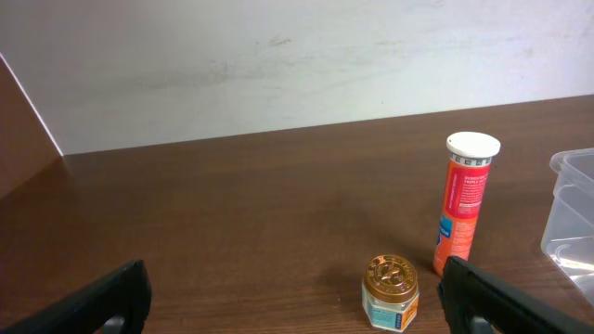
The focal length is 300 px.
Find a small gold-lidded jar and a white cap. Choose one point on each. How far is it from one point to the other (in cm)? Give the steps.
Small gold-lidded jar: at (391, 287), depth ≈ 21.8 cm
White cap: at (477, 145), depth ≈ 21.9 cm
Gap in the image plane ≈ 12.1 cm
Depth gap = 21.9 − 21.8 = 0.1 cm
Distance = √(gap in the image plane² + depth gap²) = √(12.1² + 0.1²) = 12.1 cm
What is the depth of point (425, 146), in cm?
49.8
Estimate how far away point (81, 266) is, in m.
0.356
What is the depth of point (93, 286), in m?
0.073
